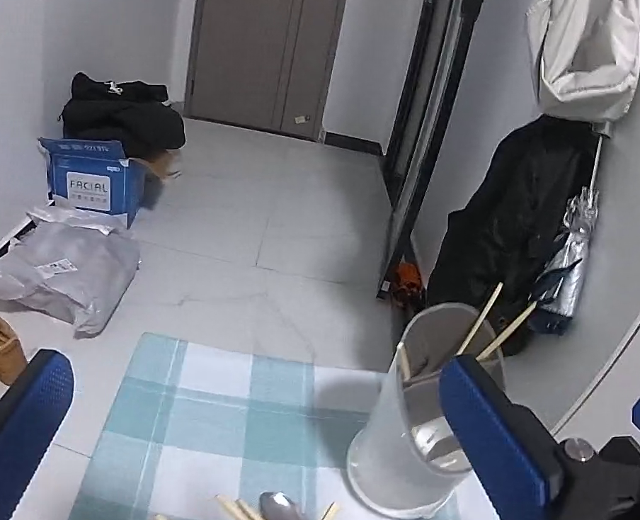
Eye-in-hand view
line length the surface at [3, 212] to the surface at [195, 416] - 100cm
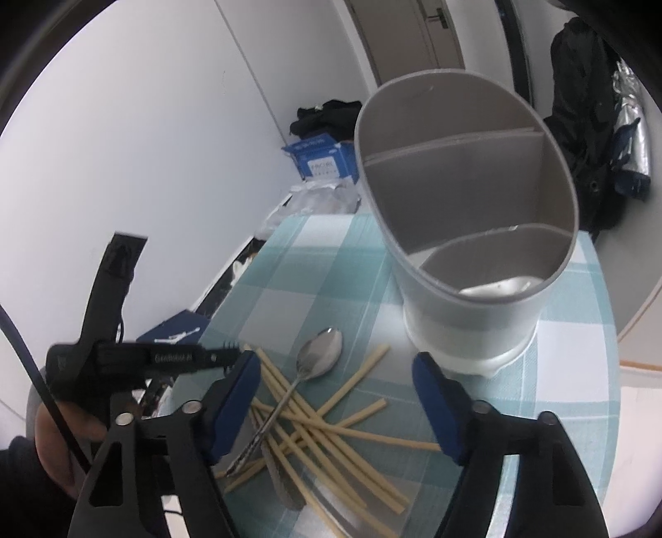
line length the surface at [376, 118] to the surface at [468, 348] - 14cm
